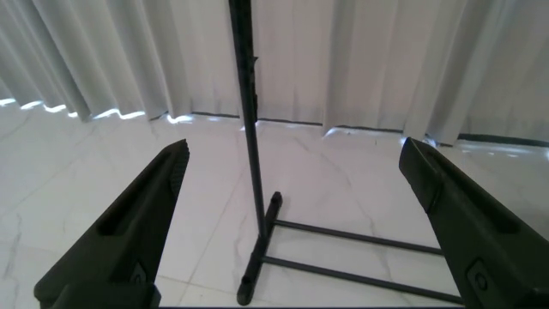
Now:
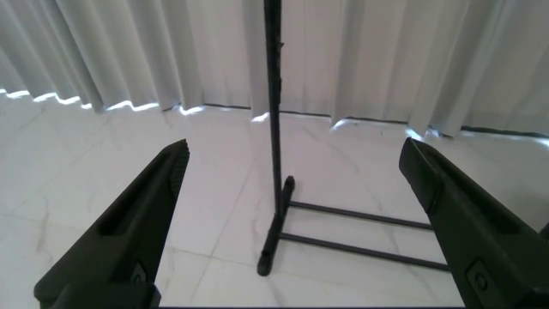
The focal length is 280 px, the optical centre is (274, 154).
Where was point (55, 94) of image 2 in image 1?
[42, 102]
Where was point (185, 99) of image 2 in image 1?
[173, 107]
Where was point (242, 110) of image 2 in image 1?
[231, 119]
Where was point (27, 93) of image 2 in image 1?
[13, 101]
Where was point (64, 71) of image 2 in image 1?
[48, 80]
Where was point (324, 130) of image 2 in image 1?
[316, 141]
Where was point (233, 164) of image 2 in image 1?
[219, 178]
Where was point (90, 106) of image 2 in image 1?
[76, 114]
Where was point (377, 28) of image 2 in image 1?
[370, 34]
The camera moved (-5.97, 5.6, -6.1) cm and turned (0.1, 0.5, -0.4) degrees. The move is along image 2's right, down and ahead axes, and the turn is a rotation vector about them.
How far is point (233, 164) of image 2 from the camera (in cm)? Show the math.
In image 1: (219, 178)
Lens distortion: small
Without the rotation = (219, 178) rotated by (-0.1, -0.5, 0.4) degrees = (216, 178)
Shift in x = 216 - 233 = -17 px
Pixels from centre = 216 - 274 = -58 px
Depth = (focal length * move right - pixels from centre * move ahead) / shift = (280 * (-5.97) - (-58) * (-6.1)) / (-17) = (-1671.6 - 353.8) / (-17) = -2025.4 / (-17) = 119.1 cm
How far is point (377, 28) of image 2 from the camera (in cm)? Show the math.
In image 1: (370, 34)
Lens distortion: small
Without the rotation = (370, 34) rotated by (-0.1, -0.5, 0.4) degrees = (368, 36)
Shift in x = 368 - 377 = -9 px, too small to triangulate
Depth by eye ~ 117.3 cm
